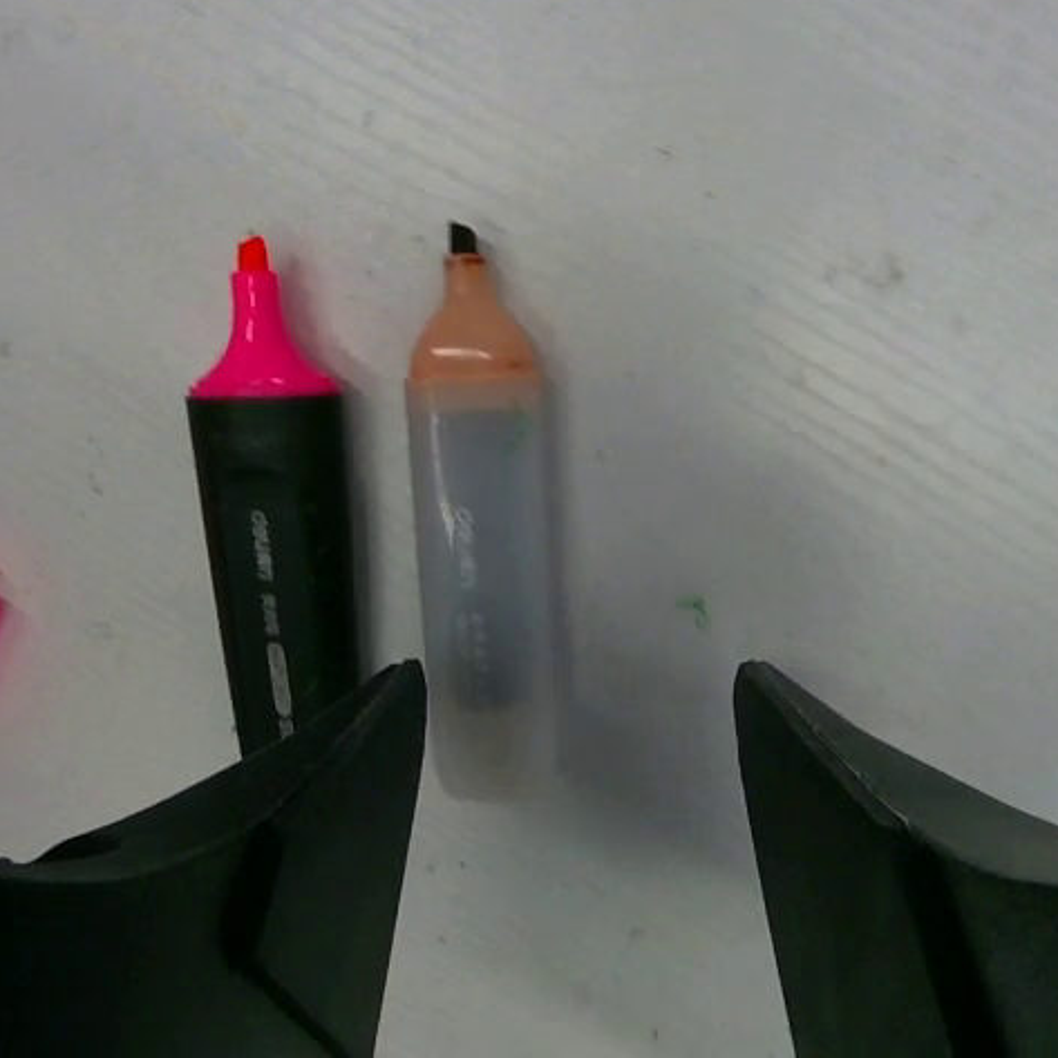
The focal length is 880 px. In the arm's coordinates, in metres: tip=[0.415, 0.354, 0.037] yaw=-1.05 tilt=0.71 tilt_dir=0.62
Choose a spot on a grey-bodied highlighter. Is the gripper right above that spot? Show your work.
Grey-bodied highlighter: pixel (479, 589)
Going straight down, the gripper lands at: (587, 614)
Gap right in the picture ~ -0.017 m
Gap up in the picture ~ 0.008 m
Picture right, in the arm's axes = (cos(yaw), sin(yaw)) = (cos(-1.05), sin(-1.05)) = (0.498, -0.867)
Picture up, in the arm's axes = (-sin(yaw), cos(yaw)) = (0.867, 0.498)
Move = gap right * picture right + gap up * picture up = -0.017 * (0.498, -0.867) + 0.008 * (0.867, 0.498) = (-0.002, 0.019) m
Goal = tip + move = (0.415, 0.354) + (-0.002, 0.019) = (0.413, 0.373) m
Length of the move = sqrt((-0.002)**2 + 0.019**2) = 0.019 m
Lined up (within 0.02 m)? 0.019 < 0.02, so yes
